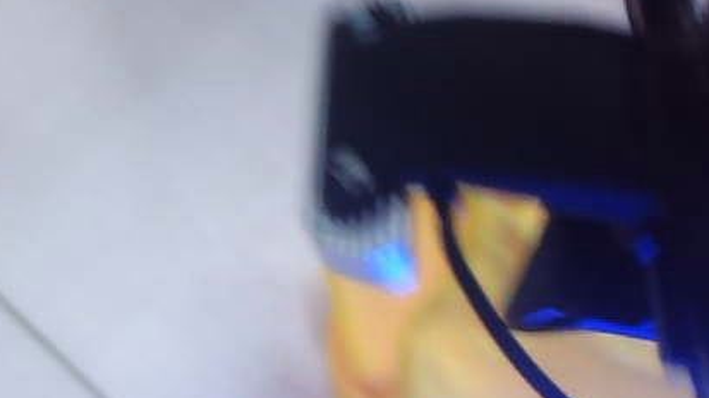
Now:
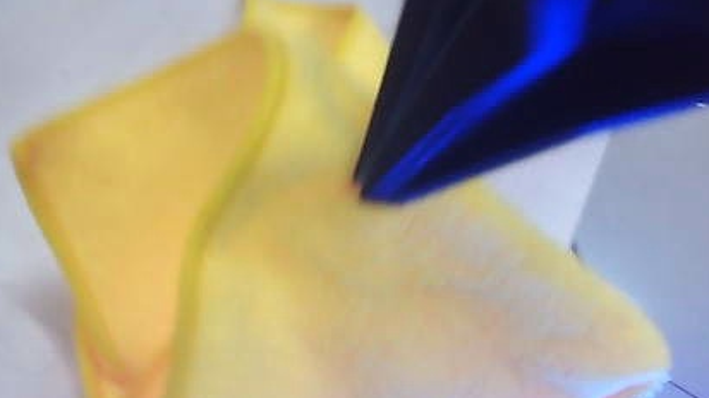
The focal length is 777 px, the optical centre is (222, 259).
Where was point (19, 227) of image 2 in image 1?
[294, 250]
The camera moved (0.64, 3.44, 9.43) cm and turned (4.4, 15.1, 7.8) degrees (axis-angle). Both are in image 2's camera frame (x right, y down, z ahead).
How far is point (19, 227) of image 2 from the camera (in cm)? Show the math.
Same point in image 1: (294, 250)
Lens distortion: small
Without the rotation = (294, 250) rotated by (-4.4, -15.1, -7.8) degrees = (90, 314)
Parallax in y = 314 - 227 = 87 px
Pixels from centre = 314 - 259 = 55 px
Depth = (focal length * move down - pixels from centre * move ahead) / parallax = (777 * 3.44 - 55 * 9.43) / 87 = (2672.88 - 518.65) / 87 = 2154.23 / 87 = 24.8 cm
